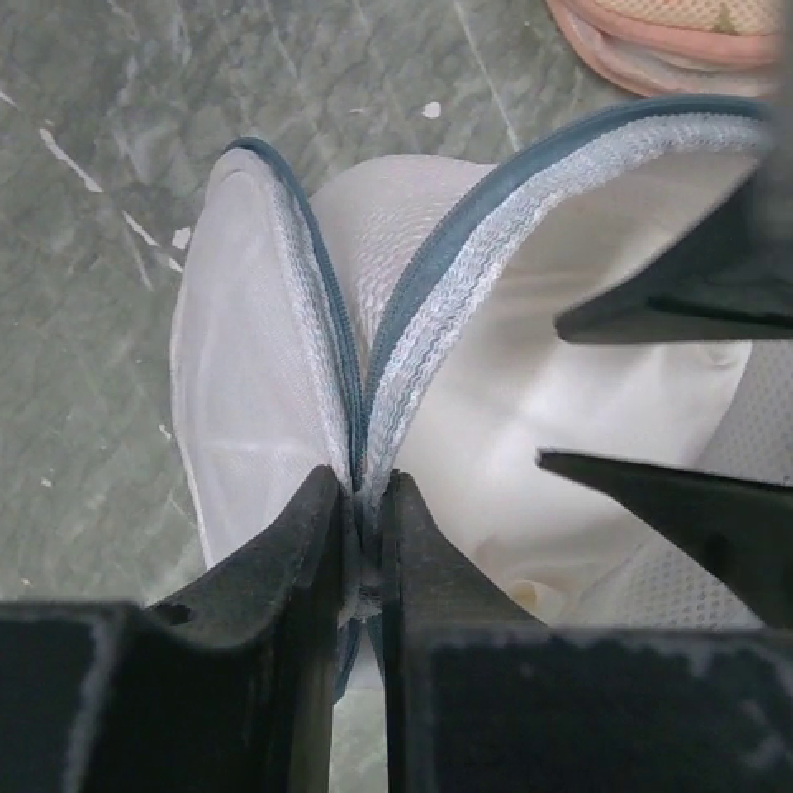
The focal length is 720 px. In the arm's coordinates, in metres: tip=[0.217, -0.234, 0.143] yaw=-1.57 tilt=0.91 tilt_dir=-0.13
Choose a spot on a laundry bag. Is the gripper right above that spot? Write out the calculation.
Laundry bag: at (372, 362)
Spot straight below the gripper: (323, 446)
Offset right in the picture ≈ -0.002 m
Offset up in the picture ≈ 0.024 m
Picture right, in the arm's axes = (cos(yaw), sin(yaw)) = (cos(-1.57), sin(-1.57)) = (0.001, -1.000)
Picture up, in the arm's axes = (-sin(yaw), cos(yaw)) = (1.000, 0.001)
Move = offset right · picture right + offset up · picture up = -0.002 · (0.001, -1.000) + 0.024 · (1.000, 0.001) = (0.024, 0.002) m
Target = tip + move = (0.217, -0.234) + (0.024, 0.002) = (0.241, -0.232) m
Distance to move = √(0.024² + 0.002²) = 0.024 m
Lined up (within 0.02 m)? 0.024 ≥ 0.02, so no
